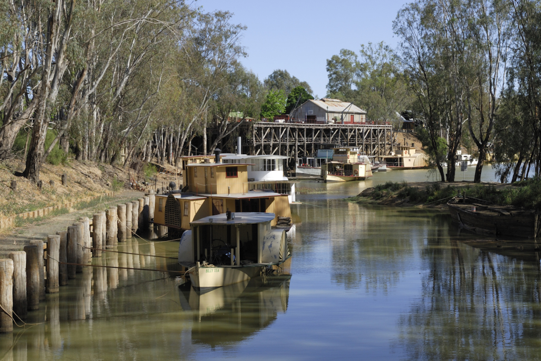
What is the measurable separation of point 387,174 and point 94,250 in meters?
59.6

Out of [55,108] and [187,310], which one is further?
[55,108]

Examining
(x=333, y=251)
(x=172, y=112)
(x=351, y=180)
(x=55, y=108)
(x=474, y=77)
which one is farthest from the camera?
(x=351, y=180)

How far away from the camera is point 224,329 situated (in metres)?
13.2

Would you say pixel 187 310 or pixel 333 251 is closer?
pixel 187 310

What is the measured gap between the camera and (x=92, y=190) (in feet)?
105

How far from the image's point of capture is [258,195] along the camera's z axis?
24516 millimetres

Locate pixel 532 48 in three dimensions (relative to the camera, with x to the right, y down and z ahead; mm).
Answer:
(16324, -8238, 32719)

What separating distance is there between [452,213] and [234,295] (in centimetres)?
1768

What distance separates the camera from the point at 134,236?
82.7 ft

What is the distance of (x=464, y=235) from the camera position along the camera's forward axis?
2561cm

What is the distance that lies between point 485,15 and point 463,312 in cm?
2902

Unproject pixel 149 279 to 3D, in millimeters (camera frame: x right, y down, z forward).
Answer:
(-4091, 3364, 17781)

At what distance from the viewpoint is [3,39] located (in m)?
24.4

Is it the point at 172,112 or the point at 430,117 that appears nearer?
the point at 430,117

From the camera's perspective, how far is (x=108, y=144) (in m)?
43.4

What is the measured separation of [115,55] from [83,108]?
22.2ft

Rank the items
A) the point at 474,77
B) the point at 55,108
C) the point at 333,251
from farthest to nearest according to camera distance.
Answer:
the point at 474,77 → the point at 55,108 → the point at 333,251

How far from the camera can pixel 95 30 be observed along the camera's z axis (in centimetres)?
3188

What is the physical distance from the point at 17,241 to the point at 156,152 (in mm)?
48720

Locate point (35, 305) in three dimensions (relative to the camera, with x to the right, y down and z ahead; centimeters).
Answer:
(-584, 311, 1305)

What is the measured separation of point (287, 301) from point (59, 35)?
66.1 feet

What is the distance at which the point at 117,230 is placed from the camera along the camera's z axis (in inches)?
914
